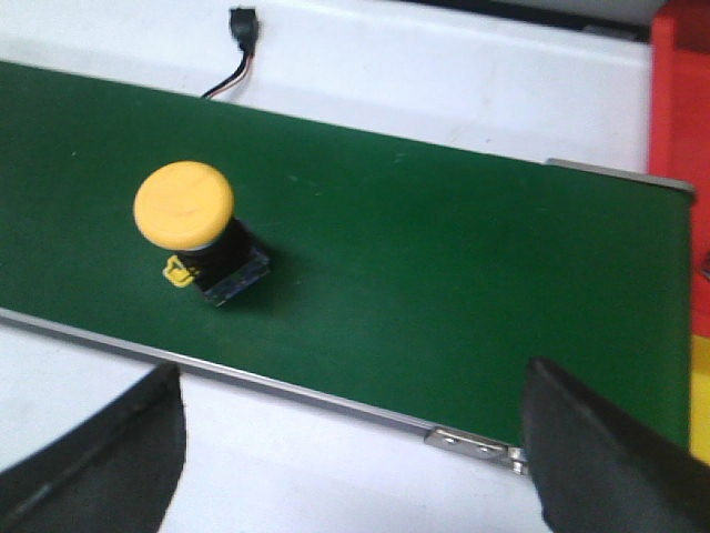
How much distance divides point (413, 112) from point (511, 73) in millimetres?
82

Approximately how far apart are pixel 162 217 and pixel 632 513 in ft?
0.585

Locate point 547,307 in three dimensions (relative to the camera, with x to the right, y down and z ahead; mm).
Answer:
(95, 26, 265)

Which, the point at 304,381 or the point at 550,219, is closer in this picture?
the point at 304,381

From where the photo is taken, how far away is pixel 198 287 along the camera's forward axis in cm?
24.9

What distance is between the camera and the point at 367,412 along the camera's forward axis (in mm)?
252

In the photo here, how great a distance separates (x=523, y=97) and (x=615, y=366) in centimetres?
22.0

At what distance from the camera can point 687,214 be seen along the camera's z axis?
0.936 ft

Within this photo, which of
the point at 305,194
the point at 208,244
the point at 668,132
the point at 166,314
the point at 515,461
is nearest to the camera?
the point at 208,244

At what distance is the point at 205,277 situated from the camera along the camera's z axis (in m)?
0.246

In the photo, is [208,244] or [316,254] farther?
[316,254]

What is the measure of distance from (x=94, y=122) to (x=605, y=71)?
1.150 feet

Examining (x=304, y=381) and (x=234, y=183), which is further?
(x=234, y=183)

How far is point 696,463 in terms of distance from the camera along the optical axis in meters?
0.076

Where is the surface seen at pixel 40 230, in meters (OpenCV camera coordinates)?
(-0.162, -0.012, 0.287)

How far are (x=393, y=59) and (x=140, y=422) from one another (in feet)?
1.225

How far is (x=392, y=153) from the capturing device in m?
0.300

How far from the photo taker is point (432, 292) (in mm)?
269

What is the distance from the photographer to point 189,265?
0.237 m

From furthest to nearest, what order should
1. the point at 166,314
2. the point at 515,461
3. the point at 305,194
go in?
the point at 305,194 > the point at 166,314 > the point at 515,461

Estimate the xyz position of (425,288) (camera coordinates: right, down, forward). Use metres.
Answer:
(0.037, 0.017, 0.271)

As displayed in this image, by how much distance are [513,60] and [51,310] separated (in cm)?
34.8

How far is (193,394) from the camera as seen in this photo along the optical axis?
1.050 feet
